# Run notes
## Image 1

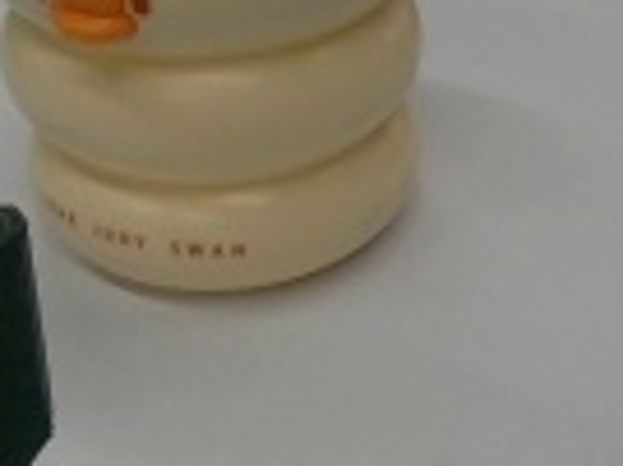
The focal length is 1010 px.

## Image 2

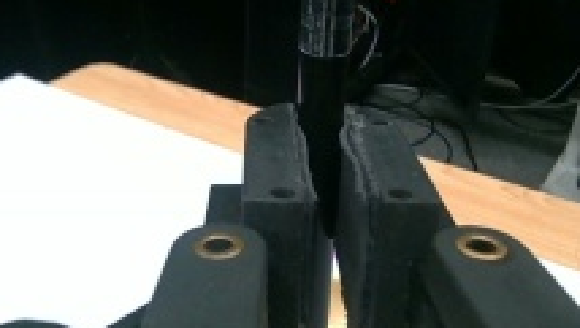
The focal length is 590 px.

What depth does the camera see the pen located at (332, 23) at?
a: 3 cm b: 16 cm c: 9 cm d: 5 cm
c
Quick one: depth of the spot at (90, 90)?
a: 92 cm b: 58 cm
b
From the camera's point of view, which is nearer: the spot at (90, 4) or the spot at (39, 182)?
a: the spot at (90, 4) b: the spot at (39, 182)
b
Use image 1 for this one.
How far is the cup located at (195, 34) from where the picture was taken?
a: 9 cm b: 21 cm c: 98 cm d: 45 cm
b
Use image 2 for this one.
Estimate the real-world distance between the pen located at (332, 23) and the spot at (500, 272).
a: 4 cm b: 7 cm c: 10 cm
a
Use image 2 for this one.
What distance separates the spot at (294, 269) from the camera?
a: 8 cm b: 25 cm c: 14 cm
a
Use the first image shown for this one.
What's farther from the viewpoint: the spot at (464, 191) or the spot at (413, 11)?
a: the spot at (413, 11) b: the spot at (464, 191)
b
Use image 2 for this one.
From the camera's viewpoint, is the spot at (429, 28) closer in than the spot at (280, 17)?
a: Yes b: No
b
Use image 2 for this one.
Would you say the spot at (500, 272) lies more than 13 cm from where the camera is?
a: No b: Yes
a
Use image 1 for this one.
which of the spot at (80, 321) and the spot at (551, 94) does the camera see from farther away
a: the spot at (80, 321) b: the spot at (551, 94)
b
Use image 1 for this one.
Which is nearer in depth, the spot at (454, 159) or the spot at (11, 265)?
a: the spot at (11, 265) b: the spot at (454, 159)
a
